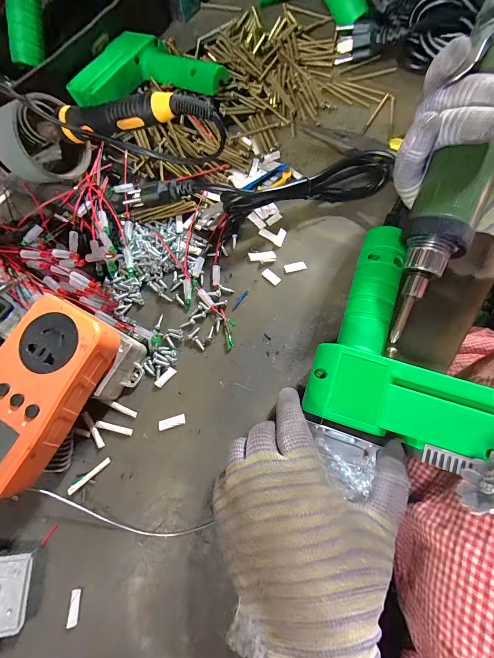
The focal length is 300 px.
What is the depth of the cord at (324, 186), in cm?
28.6
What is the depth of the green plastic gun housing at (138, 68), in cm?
32.0
